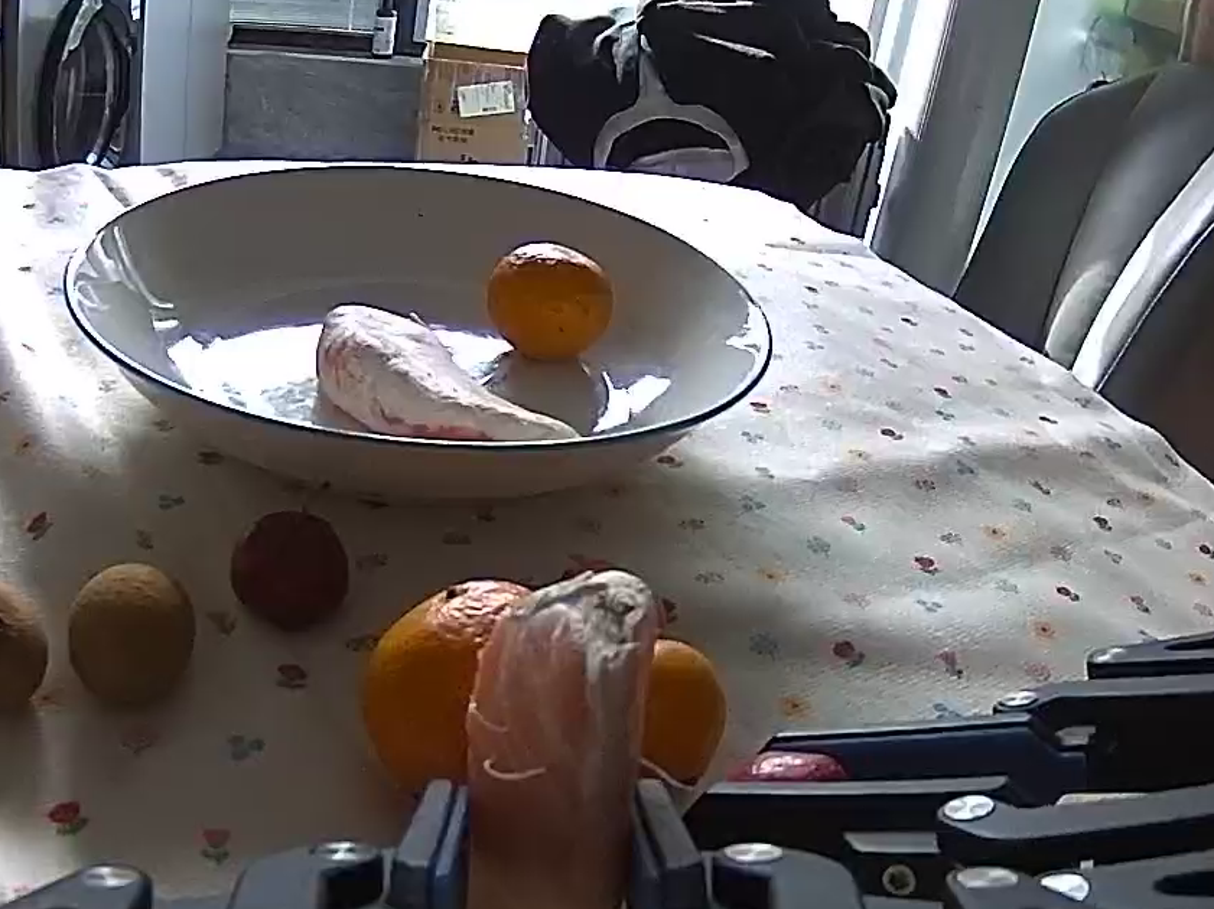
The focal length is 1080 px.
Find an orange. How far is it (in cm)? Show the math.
Pixel: (550, 293)
Edges: (487, 302), (612, 302)
Span in the image = 612 - 487 = 125 px
Actual span: about 3.9 cm
Distance = focal length * actual span / span in the image = 1080 * 3.9 / 125 = 33.7 cm
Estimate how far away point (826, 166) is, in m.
1.20
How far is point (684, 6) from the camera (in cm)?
116.8
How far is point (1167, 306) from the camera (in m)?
0.85
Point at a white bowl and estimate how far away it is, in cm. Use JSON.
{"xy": [205, 293], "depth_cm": 32.9}
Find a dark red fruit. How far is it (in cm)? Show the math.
Pixel: (286, 573)
Edges: (230, 570), (348, 570)
Span in the image = 348 - 230 = 118 px
Actual span: about 2.6 cm
Distance = focal length * actual span / span in the image = 1080 * 2.6 / 118 = 23.8 cm
